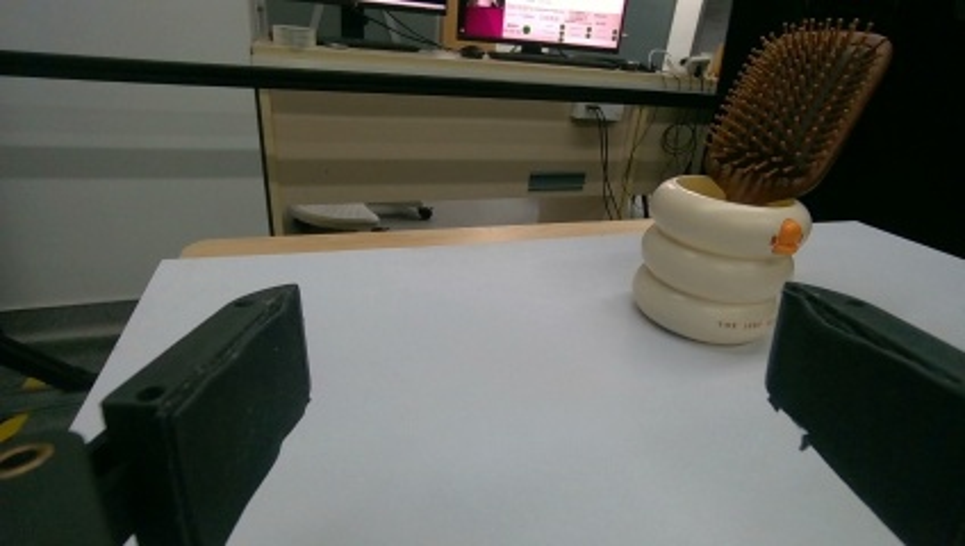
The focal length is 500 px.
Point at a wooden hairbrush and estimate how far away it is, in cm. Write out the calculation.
Position in the image: (809, 78)
Endpoints: (738, 79), (845, 139)
Apparent size = √((845 - 738)² + (139 - 79)²) = 123 px
Actual size ≈ 8.4 cm
Depth = focal length × actual size / apparent size = 500 × 8.4 / 123 = 34.1 cm
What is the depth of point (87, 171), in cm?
117.4
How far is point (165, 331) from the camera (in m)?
0.31
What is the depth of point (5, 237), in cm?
116.9
